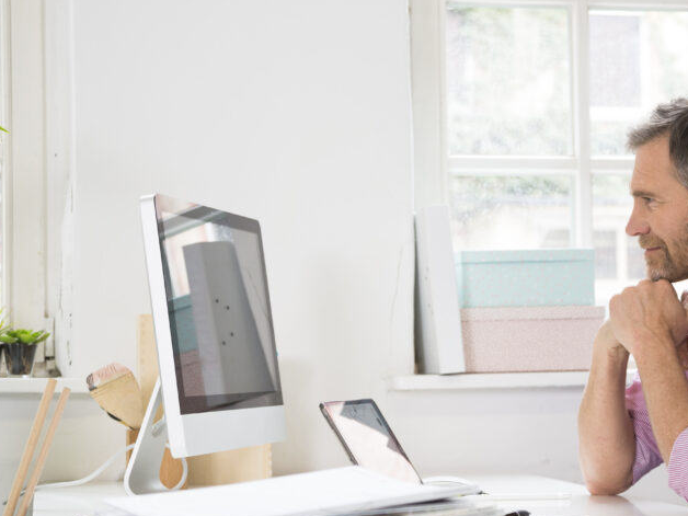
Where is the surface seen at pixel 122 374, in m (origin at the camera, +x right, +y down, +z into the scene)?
(-0.38, 0.20, 1.88)

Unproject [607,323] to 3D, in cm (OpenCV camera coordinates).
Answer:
(47, 12, 188)

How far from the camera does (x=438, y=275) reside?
2.26 m

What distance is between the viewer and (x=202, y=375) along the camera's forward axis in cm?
158

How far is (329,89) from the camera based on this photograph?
2380 millimetres

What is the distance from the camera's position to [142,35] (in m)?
2.33

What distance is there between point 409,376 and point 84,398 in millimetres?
678

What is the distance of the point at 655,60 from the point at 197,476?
155cm

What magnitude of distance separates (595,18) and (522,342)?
0.91 m

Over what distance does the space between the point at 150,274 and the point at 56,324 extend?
39.1 inches

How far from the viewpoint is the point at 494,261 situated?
234 cm

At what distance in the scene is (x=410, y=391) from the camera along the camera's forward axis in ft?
7.69

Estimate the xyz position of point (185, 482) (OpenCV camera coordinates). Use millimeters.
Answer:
(-296, 421, 2032)

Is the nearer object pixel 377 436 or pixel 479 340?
pixel 377 436

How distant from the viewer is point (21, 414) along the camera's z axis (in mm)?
2278

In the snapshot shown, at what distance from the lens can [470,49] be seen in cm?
268

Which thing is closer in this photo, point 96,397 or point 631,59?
point 96,397

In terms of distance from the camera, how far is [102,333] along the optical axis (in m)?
2.28

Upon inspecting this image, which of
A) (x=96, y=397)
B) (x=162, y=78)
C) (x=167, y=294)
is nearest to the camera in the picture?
(x=167, y=294)

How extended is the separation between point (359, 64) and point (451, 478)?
96 cm

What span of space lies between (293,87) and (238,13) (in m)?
0.20

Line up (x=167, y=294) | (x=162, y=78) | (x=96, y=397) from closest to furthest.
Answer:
(x=167, y=294) < (x=96, y=397) < (x=162, y=78)
